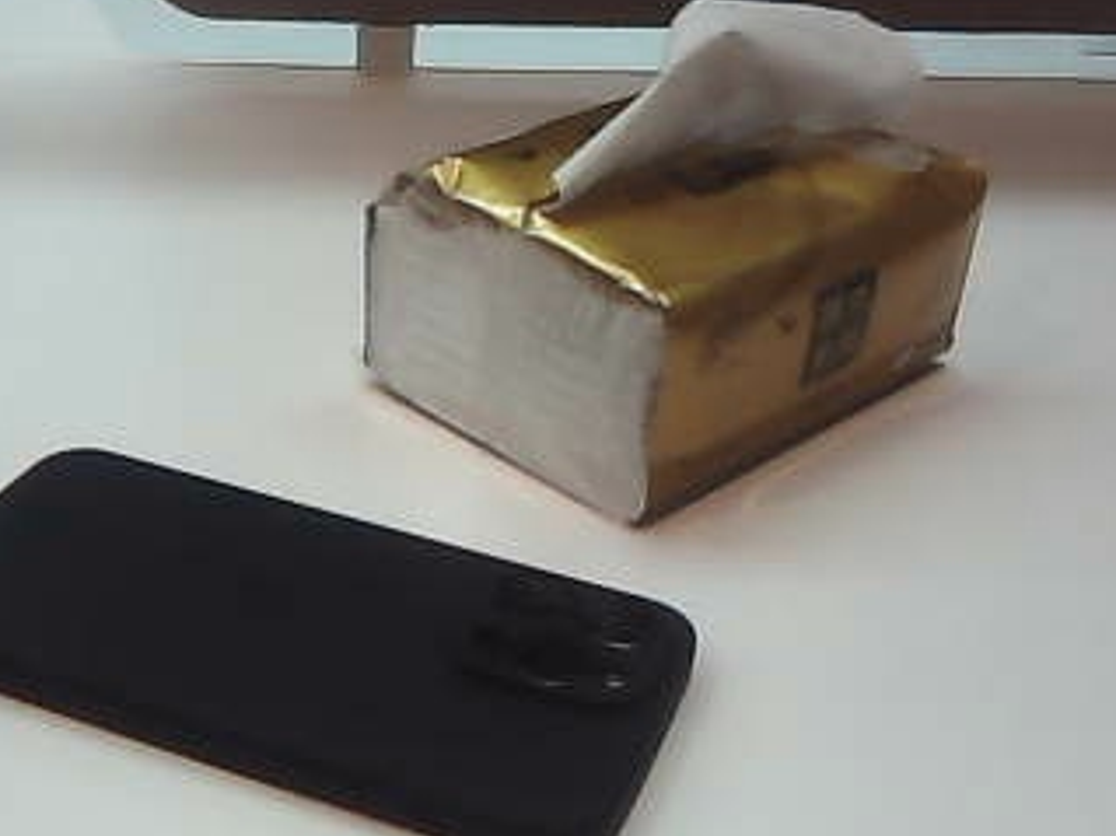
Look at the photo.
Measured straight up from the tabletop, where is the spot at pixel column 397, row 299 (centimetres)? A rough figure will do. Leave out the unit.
3

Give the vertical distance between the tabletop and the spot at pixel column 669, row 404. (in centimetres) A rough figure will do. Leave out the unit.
3

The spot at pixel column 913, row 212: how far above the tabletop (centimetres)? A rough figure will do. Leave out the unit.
5

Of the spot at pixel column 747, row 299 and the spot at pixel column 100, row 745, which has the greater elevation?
spot at pixel column 747, row 299

